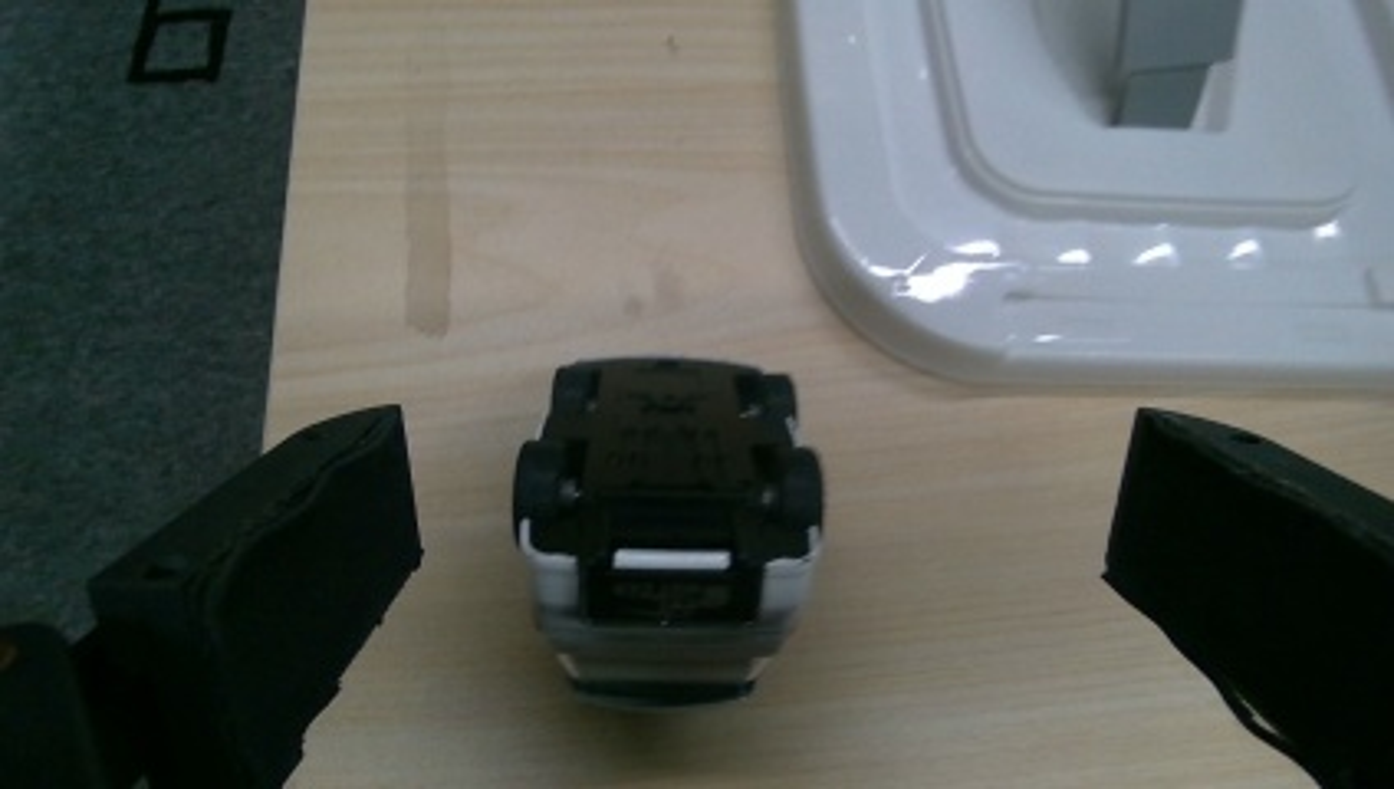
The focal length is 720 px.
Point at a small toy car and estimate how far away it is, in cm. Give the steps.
Location: (665, 511)
Opposite edges: (514, 530), (820, 530)
Apparent span = 820 - 514 = 306 px
Physical span ≈ 3.8 cm
Depth = focal length × physical span / apparent span = 720 × 3.8 / 306 = 8.9 cm
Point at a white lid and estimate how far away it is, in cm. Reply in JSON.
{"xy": [1086, 198], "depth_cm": 16.2}
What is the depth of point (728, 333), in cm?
15.8
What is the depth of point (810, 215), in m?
0.160
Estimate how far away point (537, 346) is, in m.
0.156
